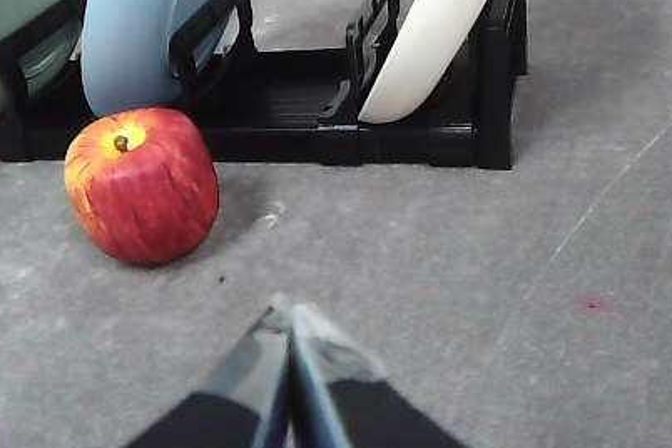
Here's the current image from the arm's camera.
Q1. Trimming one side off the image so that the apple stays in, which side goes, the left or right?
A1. Right.

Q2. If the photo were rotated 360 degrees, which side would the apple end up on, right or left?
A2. Left.

